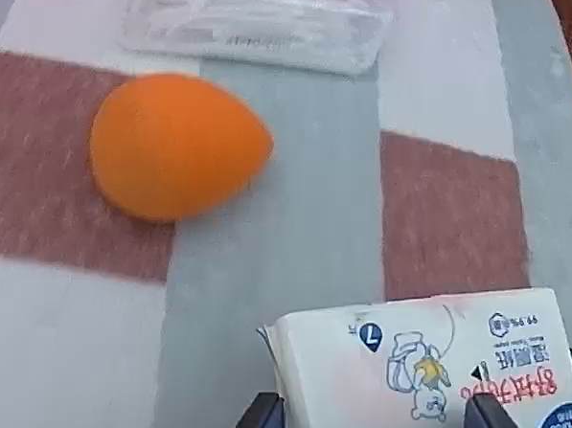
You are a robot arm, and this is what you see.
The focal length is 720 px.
Would swinging the camera left bring the orange egg-shaped sponge at pixel x=173, y=158 closer to the middle of the image?
1: no 2: yes
2
Right or left: which direction should I push the orange egg-shaped sponge at pixel x=173, y=158 to widen its gap from the photo's centre line?
1: left 2: right
1
